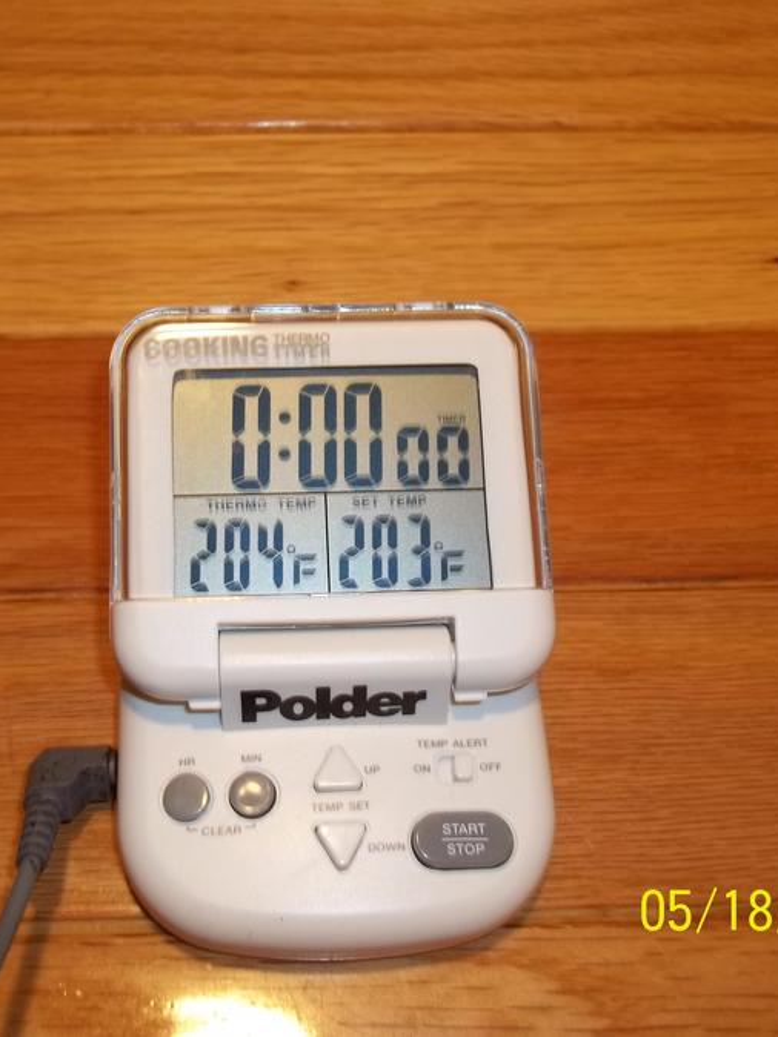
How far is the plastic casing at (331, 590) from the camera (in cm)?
20.5
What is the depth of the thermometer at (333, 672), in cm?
20.5
